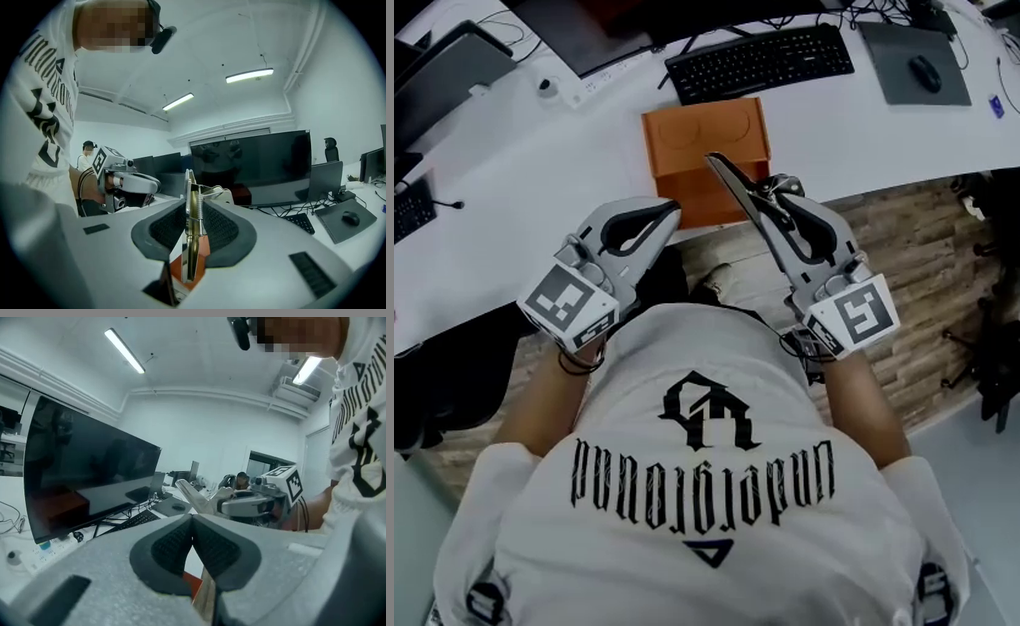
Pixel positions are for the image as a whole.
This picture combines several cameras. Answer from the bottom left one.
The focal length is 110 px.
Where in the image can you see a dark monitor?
[84,466]

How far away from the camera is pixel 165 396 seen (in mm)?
2707

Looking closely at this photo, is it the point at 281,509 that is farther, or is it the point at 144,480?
the point at 144,480

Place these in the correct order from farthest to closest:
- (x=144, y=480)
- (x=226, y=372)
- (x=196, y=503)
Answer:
1. (x=226, y=372)
2. (x=144, y=480)
3. (x=196, y=503)

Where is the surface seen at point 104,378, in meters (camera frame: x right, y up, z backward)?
(-2.386, 2.428, -1.791)

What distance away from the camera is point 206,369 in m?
1.903

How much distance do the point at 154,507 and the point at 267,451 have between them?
2.519 m

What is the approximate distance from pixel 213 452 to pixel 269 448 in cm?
129.6

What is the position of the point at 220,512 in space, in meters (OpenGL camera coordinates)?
(0.050, -0.074, -0.187)

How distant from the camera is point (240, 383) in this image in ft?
6.967

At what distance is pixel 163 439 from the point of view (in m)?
2.712

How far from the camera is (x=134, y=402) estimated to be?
2.957m

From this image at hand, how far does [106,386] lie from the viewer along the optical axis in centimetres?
194.9

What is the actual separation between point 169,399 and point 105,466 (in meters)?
3.139

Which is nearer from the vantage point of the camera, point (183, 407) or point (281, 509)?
point (281, 509)

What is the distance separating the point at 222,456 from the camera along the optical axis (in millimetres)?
2388

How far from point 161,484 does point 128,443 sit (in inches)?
30.12

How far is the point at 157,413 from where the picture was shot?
2752 mm
